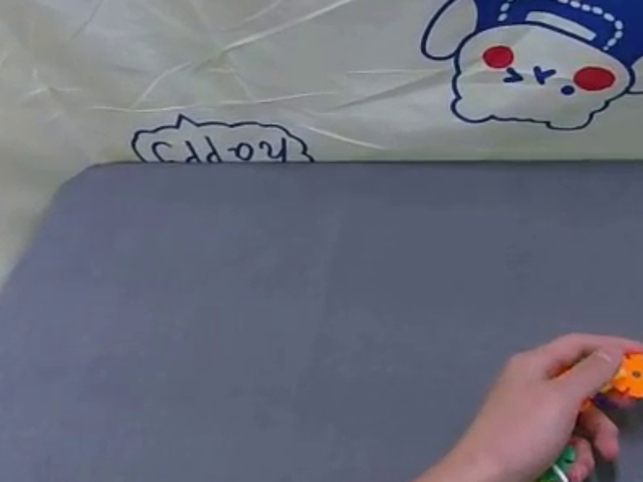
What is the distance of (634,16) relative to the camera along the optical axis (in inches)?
20.54

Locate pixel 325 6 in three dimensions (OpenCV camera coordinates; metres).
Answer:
(0.004, -0.196, 0.588)

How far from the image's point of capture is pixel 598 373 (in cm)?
43.9

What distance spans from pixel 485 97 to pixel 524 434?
1.055ft

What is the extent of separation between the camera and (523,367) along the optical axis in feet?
1.487

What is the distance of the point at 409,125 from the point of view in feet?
2.229

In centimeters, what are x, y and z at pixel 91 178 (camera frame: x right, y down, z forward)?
(-22.4, -7.0, 80.0)

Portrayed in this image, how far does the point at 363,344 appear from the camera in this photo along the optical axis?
597 mm

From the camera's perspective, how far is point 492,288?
1.990ft

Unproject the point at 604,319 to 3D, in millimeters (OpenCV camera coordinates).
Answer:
(208, 63, 564)

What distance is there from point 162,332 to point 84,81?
260 mm

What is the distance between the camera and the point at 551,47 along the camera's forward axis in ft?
1.869

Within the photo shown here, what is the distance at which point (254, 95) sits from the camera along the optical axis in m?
0.691

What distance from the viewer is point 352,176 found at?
0.738m
